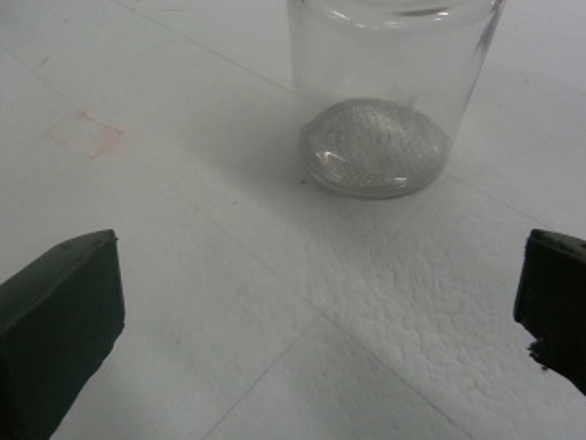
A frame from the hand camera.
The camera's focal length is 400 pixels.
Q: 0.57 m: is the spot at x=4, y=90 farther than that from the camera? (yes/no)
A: no
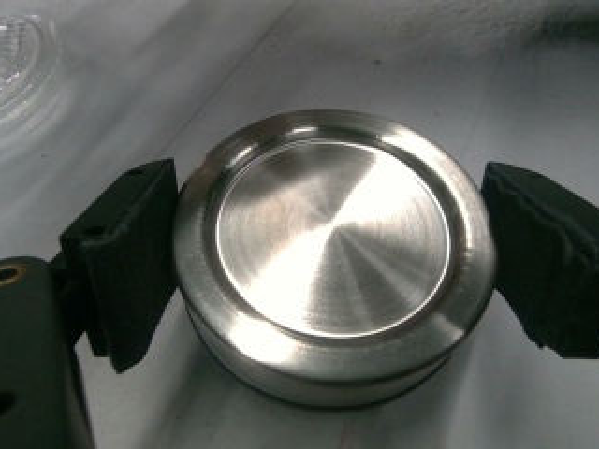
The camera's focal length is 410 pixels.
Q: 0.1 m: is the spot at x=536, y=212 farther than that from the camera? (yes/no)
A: no
